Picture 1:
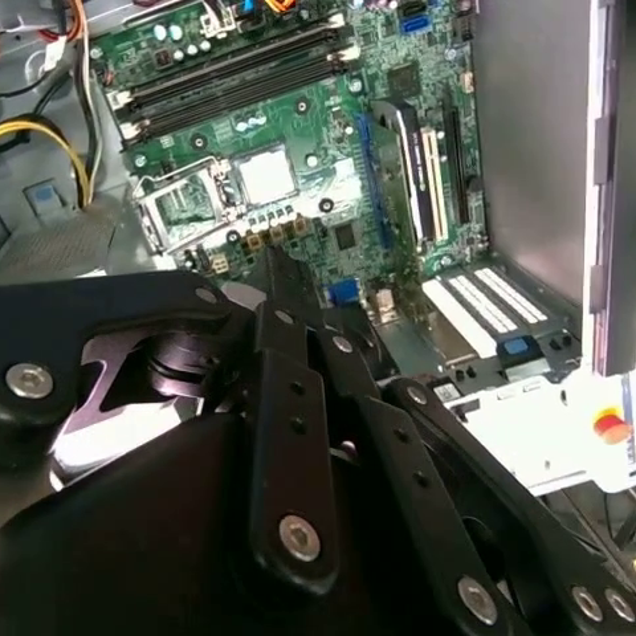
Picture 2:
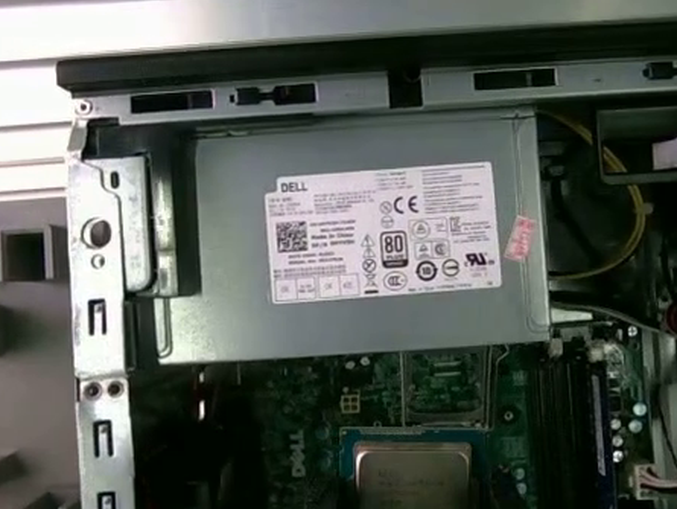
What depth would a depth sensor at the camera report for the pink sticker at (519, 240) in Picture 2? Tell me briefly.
Around 0.204 meters.
